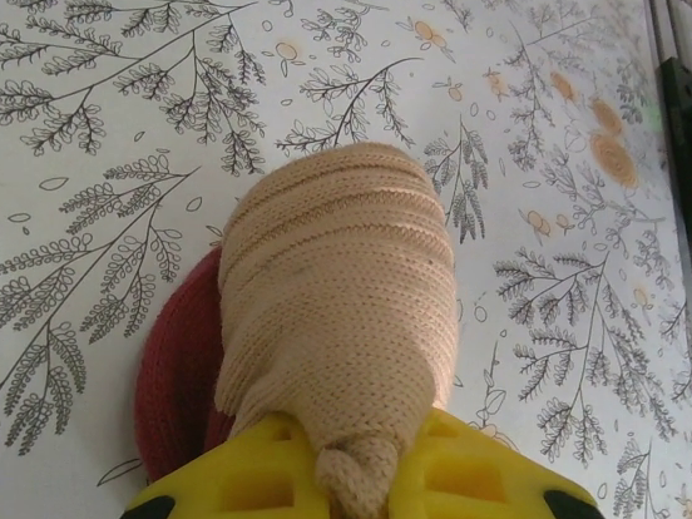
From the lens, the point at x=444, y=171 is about 210 mm away.
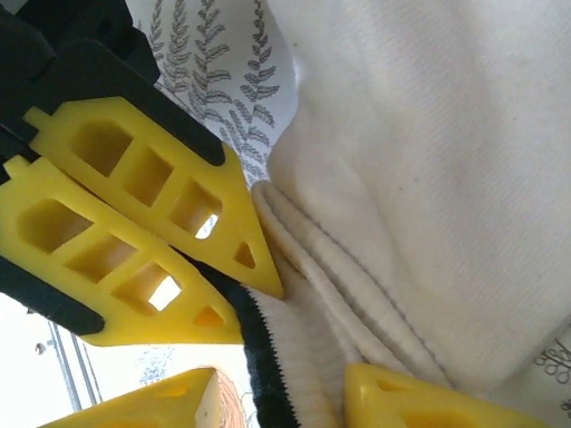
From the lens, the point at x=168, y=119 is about 94 mm away.
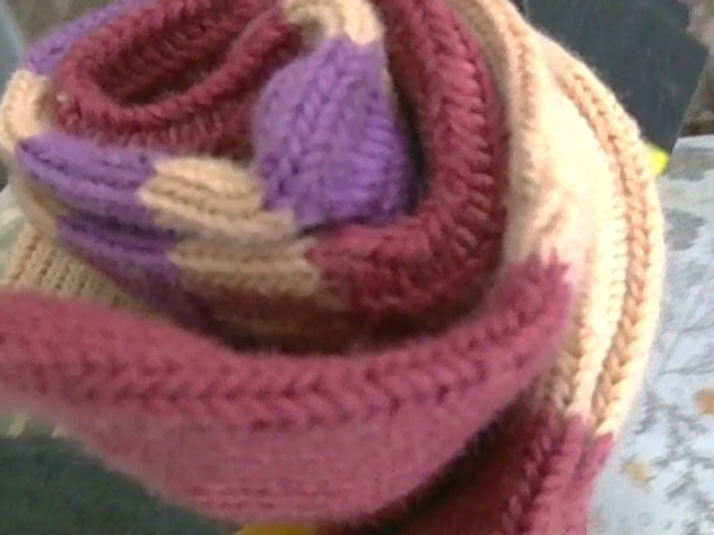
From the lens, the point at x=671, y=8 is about 162 mm away.
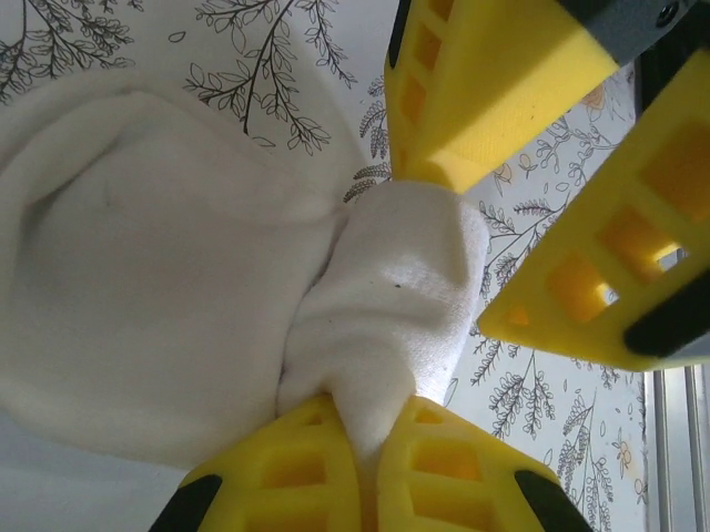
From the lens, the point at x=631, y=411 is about 188 mm away.
